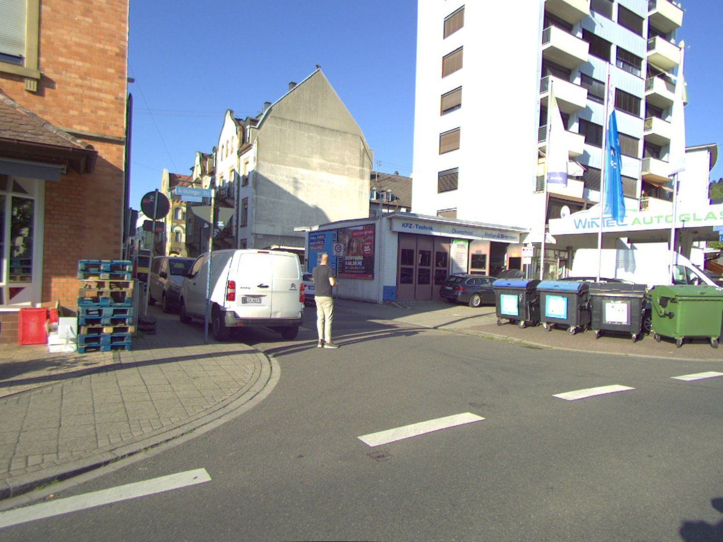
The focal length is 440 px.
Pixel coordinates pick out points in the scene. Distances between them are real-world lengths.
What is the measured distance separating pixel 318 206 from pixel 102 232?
33.4m

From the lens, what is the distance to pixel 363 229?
73.6 feet

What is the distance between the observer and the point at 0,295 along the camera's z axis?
728 cm

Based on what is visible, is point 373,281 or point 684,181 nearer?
point 373,281

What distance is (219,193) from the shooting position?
4280 cm

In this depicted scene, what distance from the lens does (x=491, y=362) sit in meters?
7.74

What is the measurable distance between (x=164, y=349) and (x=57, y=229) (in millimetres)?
2988

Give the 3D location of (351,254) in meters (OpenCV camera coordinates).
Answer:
(-0.54, -0.80, 23.38)

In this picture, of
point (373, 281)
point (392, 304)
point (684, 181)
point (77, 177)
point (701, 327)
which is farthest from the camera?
point (684, 181)

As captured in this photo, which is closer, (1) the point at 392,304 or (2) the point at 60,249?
(2) the point at 60,249

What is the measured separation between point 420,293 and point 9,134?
18.6 metres

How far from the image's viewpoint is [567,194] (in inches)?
1038

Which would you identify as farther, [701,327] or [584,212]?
[584,212]

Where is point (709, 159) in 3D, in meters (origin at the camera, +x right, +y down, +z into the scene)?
(31.40, -9.67, 42.15)

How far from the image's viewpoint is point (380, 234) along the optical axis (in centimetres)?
2138

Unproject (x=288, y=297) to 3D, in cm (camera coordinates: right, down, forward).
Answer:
(-159, 56, 960)

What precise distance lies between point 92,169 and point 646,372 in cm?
1026

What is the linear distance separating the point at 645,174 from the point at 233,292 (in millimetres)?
33674

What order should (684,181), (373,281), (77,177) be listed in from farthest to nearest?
1. (684,181)
2. (373,281)
3. (77,177)

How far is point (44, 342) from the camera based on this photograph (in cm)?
711

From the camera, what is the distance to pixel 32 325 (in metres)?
7.38

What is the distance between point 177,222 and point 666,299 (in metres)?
71.3

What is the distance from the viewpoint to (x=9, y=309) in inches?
290
